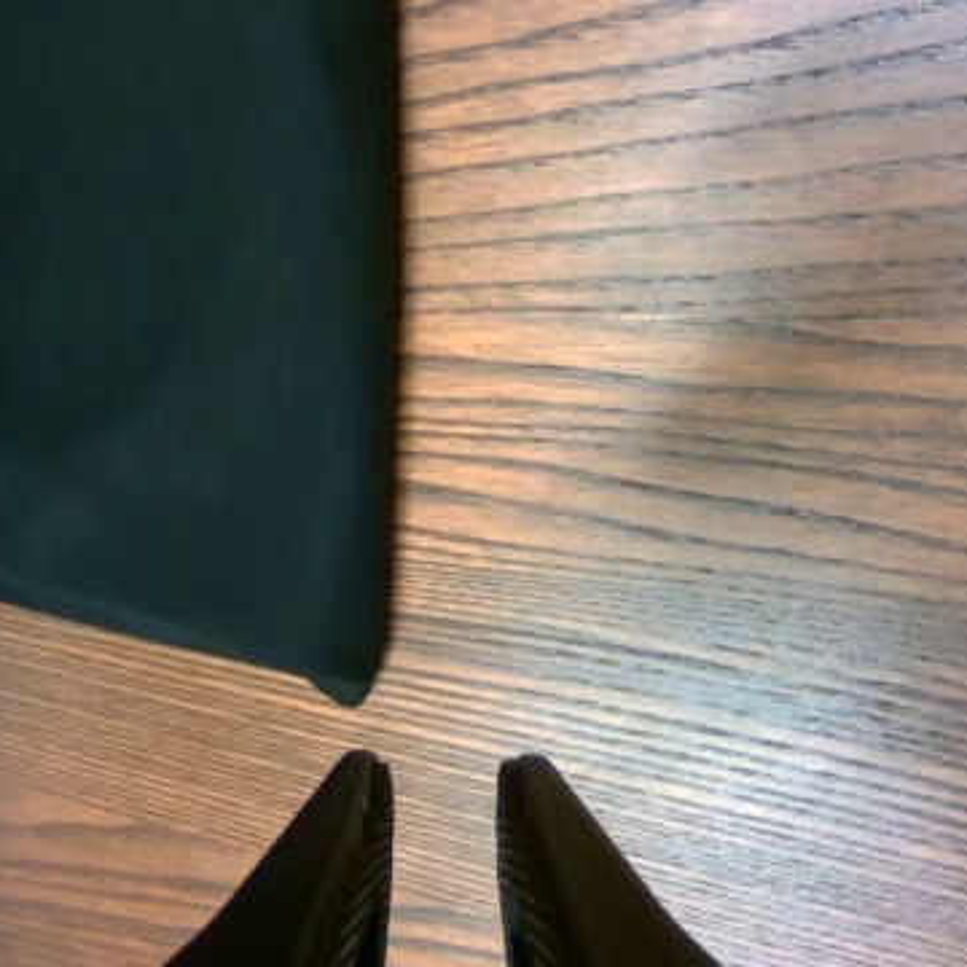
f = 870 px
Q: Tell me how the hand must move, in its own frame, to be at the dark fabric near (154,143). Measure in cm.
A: left by 6.6 centimetres / up by 5.9 centimetres / forward by 13.9 centimetres
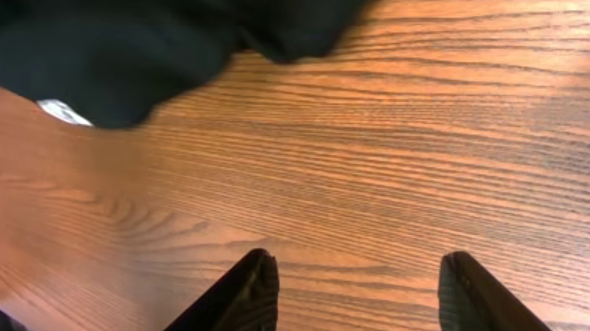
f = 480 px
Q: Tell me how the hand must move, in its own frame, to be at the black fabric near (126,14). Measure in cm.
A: left by 11.8 centimetres / up by 1.0 centimetres / forward by 16.5 centimetres
